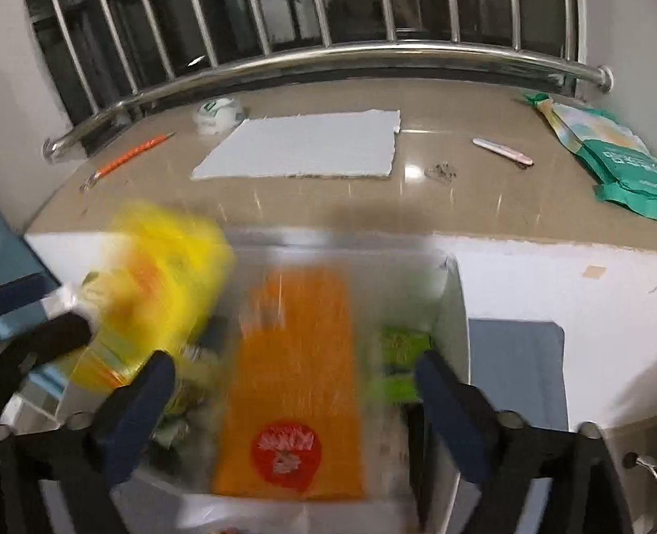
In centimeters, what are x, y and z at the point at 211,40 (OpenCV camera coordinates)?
(-23.3, -48.3, 52.4)

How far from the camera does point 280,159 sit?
14.96 inches

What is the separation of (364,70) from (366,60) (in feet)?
0.08

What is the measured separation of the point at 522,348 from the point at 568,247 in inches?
4.71

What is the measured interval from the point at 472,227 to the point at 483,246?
0.02m

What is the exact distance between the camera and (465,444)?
0.07 m

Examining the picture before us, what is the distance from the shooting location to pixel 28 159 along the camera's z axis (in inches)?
17.03

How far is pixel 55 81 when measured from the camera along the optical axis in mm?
450

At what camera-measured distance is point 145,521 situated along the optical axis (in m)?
0.20

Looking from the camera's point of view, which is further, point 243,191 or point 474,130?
point 474,130

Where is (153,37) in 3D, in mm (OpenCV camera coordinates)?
(-394, -548, 529)

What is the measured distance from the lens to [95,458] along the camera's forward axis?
0.165 ft

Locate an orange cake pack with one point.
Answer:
(293, 391)

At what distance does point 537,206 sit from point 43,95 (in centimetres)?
92.7

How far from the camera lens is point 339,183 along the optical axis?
0.33 m

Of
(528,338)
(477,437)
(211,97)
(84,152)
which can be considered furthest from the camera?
(211,97)

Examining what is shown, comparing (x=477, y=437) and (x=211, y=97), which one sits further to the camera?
(x=211, y=97)

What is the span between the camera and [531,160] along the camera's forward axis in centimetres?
31.0
